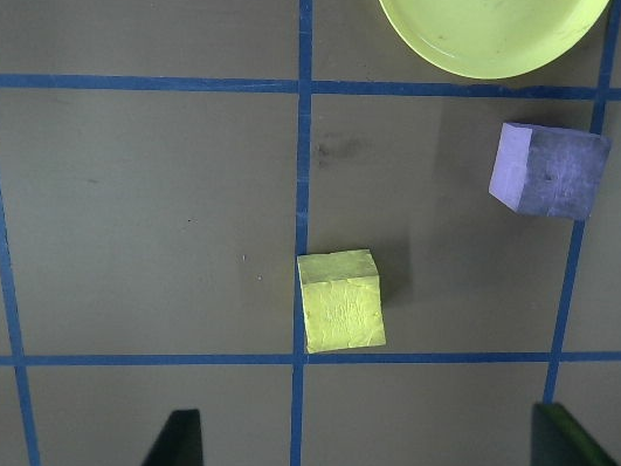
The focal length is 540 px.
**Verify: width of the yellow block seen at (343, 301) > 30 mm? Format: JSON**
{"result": true}

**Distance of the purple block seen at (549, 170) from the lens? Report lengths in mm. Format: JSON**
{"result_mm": 385}

